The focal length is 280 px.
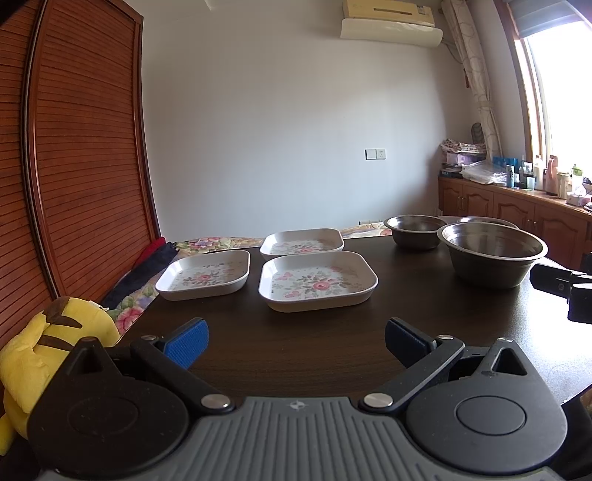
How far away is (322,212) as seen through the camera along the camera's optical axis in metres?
2.267

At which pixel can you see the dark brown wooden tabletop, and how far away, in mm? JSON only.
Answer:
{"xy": [315, 344], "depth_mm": 260}

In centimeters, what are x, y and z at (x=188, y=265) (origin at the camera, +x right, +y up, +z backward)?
(-20.4, -1.4, -48.2)

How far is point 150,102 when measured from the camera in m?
1.880

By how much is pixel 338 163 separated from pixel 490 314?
2054 mm

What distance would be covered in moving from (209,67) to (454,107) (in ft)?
7.131

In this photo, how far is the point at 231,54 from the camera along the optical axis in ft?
5.863

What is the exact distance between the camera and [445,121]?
1994mm

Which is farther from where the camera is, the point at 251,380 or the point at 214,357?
the point at 214,357

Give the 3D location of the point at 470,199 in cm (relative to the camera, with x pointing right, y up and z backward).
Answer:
(127.9, 43.2, -174.1)

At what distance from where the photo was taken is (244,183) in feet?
7.116

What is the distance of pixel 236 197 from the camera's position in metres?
2.203

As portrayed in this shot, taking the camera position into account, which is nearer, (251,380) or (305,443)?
(305,443)

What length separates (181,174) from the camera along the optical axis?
212.2 cm

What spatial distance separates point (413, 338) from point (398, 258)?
36.0 centimetres

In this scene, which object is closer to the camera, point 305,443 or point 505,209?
point 305,443

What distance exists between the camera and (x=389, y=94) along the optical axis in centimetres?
193.3

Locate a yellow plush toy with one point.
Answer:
[44, 344]

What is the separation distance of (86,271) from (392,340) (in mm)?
990
